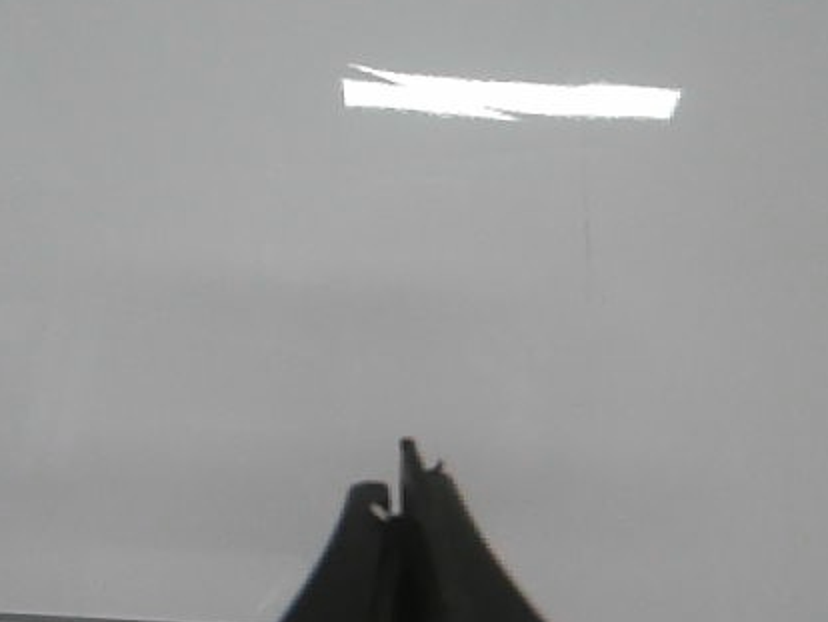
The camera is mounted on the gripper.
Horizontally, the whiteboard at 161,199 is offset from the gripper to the left.
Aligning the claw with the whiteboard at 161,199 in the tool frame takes 85 millimetres to the left and 24 millimetres down.
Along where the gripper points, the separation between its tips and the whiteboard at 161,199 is 241 millimetres.
